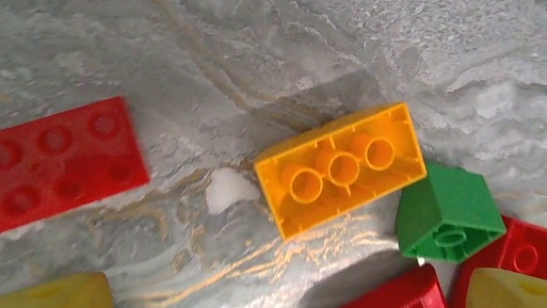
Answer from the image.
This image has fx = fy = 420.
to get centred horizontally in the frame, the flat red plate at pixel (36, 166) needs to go right.
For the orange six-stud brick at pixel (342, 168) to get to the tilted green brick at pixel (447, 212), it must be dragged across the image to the right.
